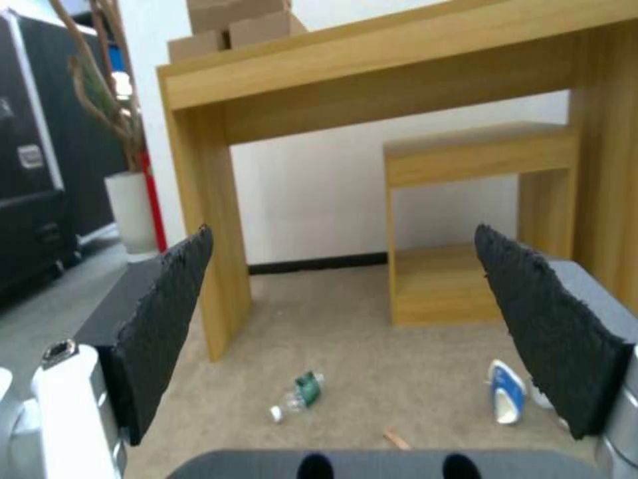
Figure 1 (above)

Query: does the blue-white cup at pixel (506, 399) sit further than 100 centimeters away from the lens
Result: no
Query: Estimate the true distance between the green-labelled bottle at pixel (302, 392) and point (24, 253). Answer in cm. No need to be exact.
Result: 200
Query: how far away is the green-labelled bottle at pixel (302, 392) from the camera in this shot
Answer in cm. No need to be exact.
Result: 92
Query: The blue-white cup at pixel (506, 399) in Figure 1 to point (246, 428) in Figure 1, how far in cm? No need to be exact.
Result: 69
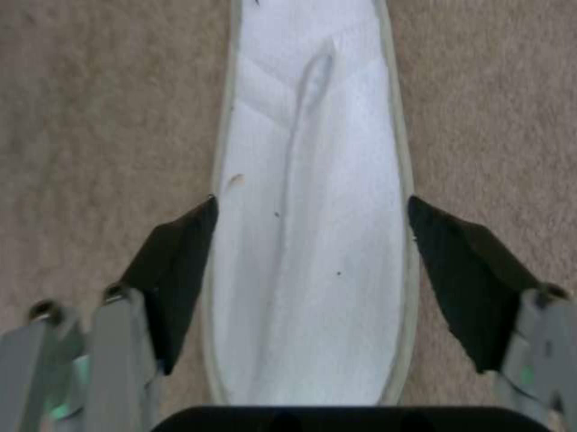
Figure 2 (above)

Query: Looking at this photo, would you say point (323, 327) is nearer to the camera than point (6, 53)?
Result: yes
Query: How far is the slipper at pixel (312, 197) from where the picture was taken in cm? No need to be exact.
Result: 16
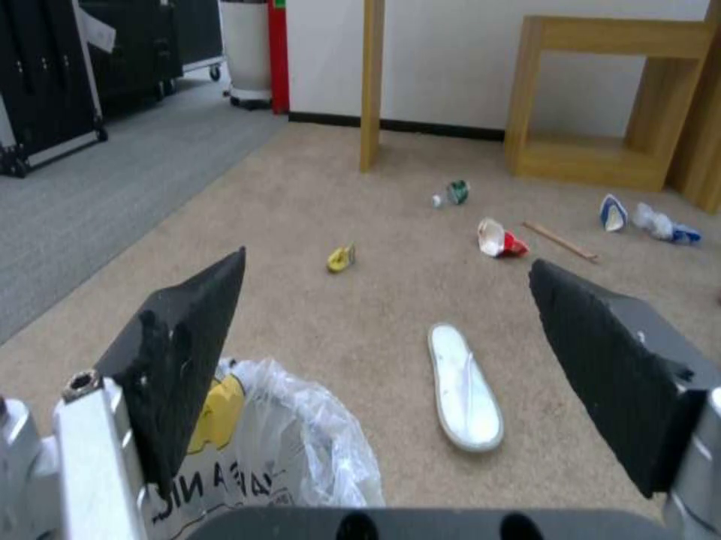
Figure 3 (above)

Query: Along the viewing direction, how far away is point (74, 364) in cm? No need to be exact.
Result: 73
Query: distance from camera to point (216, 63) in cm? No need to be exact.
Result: 320
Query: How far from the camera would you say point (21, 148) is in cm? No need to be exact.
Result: 140
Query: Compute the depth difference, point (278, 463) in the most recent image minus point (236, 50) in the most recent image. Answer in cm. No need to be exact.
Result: -196
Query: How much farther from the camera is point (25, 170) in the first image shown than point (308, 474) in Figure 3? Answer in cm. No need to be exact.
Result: 177
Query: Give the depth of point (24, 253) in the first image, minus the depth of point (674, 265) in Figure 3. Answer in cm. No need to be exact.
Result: 83
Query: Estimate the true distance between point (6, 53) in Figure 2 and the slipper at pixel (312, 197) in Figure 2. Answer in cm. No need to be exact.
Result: 21
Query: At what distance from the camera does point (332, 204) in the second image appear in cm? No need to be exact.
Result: 16
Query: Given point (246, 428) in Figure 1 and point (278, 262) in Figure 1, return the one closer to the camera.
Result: point (246, 428) in Figure 1
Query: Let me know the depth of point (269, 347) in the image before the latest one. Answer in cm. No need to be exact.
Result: 15
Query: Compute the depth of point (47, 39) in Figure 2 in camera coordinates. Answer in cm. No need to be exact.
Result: 19
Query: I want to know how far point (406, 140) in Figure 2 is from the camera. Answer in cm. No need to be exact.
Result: 16
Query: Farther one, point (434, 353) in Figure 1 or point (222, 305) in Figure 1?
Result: point (222, 305) in Figure 1
